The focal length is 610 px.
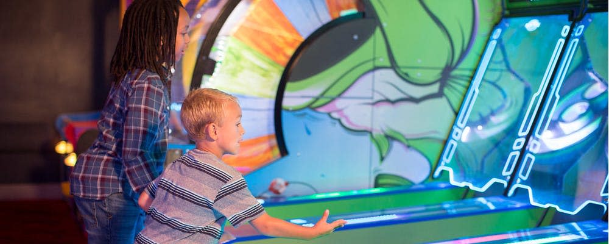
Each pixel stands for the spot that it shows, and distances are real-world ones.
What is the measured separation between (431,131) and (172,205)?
2.93 meters

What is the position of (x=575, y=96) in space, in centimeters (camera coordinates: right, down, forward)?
(161, -15, 360)

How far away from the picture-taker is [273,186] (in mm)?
3682

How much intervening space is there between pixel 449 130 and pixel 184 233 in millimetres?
3032

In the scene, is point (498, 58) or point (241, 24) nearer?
point (241, 24)

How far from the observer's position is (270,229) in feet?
5.06

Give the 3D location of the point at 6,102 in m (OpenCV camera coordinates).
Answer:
(-2.46, -0.16, 5.02)

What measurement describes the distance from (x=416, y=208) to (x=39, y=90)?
3.40 m

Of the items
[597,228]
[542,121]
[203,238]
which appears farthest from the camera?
[542,121]

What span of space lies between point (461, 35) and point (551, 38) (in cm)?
57

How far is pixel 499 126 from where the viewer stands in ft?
13.6

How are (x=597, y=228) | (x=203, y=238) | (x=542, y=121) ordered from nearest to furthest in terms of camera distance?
(x=203, y=238) < (x=597, y=228) < (x=542, y=121)

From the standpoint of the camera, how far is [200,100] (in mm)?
1562

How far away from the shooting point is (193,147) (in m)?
3.15

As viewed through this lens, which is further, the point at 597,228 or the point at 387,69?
the point at 387,69

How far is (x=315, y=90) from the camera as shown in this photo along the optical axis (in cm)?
373

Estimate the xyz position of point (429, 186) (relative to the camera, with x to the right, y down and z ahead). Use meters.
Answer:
(0.84, 0.43, 4.07)

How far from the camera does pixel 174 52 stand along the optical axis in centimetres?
186

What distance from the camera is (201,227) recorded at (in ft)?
5.04

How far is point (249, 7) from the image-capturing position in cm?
351

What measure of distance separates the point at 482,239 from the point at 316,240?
78cm

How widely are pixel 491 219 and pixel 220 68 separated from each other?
1.77 meters

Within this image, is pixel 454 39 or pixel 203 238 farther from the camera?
pixel 454 39
